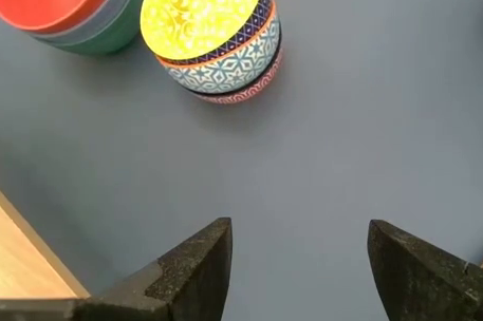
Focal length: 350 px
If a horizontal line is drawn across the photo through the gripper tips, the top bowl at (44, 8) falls above it.
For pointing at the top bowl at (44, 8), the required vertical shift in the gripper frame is up.
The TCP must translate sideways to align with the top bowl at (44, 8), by 25.0 cm left.
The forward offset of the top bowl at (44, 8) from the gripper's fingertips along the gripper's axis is 30.1 cm.
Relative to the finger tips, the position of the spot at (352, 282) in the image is lower.
